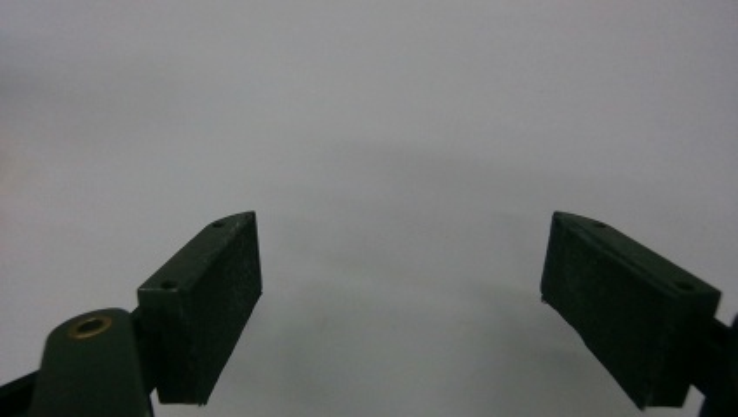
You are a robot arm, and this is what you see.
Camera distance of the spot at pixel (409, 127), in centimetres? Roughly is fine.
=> 16 cm.
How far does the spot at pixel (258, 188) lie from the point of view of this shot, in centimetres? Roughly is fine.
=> 14 cm.
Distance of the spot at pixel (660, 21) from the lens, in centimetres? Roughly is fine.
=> 21 cm.
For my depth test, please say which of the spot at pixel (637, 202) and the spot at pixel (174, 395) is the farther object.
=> The spot at pixel (637, 202).
